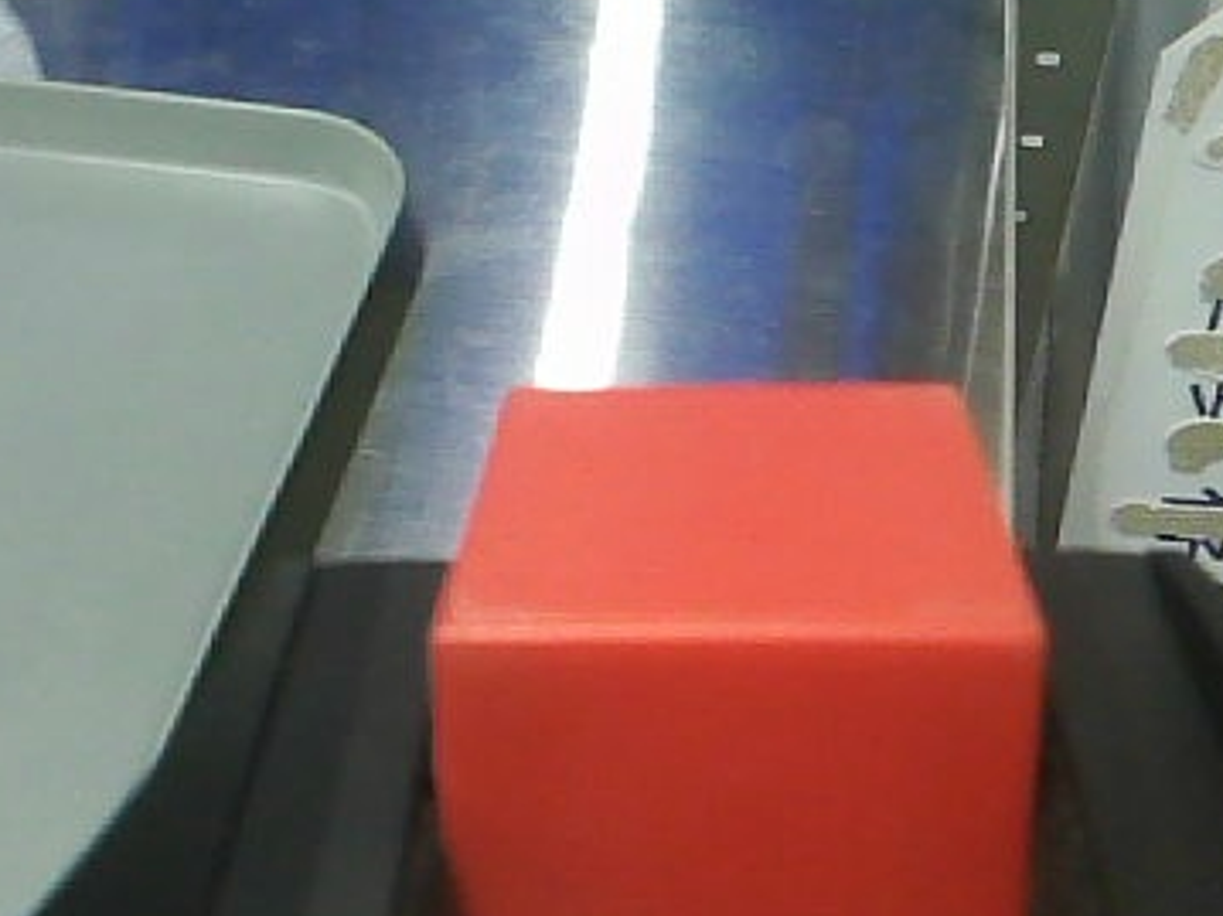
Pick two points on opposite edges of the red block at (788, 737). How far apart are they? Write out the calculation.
Physical size ≈ 3.1 cm
Opposite edges: (437, 737), (1037, 737)
Size in pixels = 1037 − 437 = 600 px
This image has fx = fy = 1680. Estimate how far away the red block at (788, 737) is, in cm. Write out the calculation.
Distance from the camera = focal length × physical size ÷ size in pixels = 1680 × 3.1 ÷ 600 = 8.7 cm
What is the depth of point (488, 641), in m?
0.09
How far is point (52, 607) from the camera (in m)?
0.32
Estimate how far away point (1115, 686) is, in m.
0.09
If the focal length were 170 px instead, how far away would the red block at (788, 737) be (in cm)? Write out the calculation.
Distance from the camera = focal length × physical size ÷ size in pixels = 170 × 3.1 ÷ 600 = 0.9 cm
